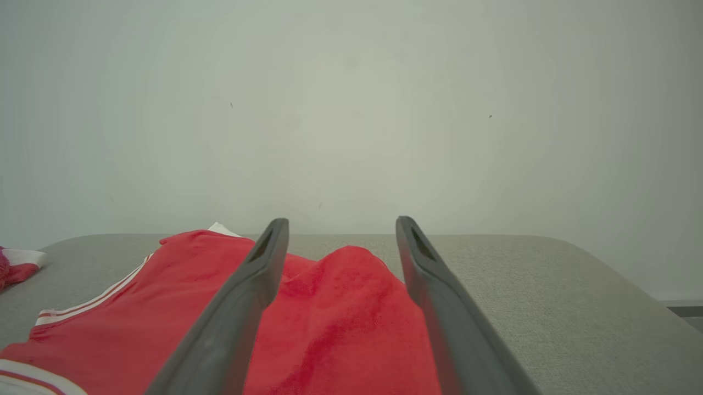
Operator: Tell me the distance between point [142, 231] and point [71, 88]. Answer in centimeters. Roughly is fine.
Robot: About 39 cm.
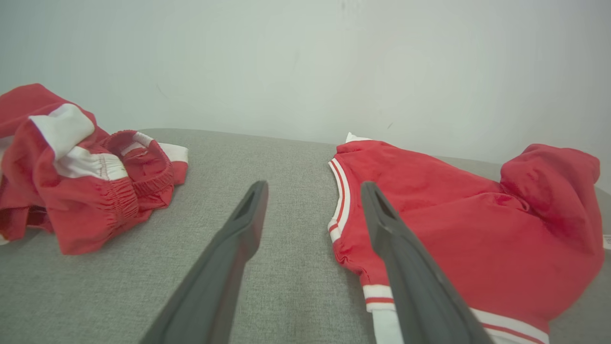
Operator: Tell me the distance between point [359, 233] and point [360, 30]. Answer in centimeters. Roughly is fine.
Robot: About 47 cm.
